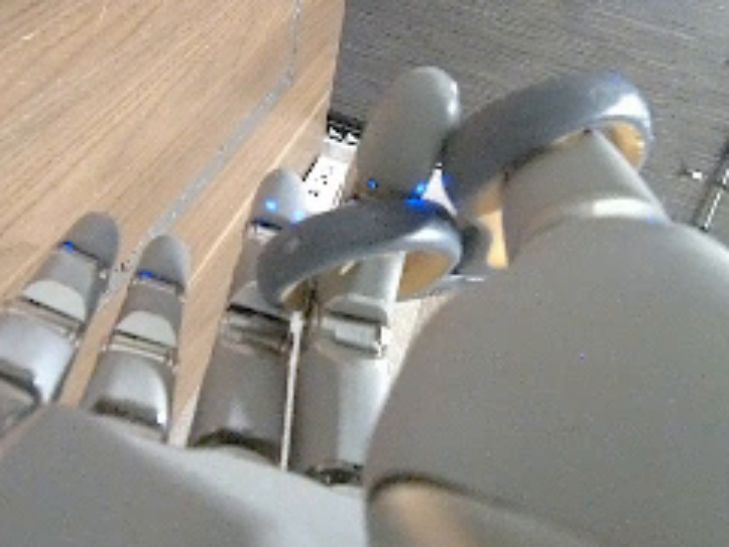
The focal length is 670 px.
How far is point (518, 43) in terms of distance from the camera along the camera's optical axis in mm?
1978

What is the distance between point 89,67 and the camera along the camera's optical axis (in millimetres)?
382

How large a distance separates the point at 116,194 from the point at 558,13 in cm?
176.4

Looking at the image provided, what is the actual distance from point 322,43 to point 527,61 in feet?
4.154

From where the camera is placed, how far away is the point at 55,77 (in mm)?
353

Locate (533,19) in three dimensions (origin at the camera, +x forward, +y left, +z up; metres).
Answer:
(1.951, -0.481, 0.668)

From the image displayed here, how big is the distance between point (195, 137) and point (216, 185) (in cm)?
8.6

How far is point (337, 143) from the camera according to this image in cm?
111.9

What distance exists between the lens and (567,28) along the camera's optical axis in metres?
1.944

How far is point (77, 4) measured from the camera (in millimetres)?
353

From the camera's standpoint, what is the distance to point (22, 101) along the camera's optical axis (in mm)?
332

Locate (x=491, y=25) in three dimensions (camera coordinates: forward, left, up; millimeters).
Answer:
(1974, -366, 662)

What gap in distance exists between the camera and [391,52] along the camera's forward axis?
2045mm

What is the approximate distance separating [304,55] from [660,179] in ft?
5.066

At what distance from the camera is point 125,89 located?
1.395 ft

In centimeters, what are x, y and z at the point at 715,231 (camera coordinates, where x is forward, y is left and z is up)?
(206.1, -105.2, 11.6)
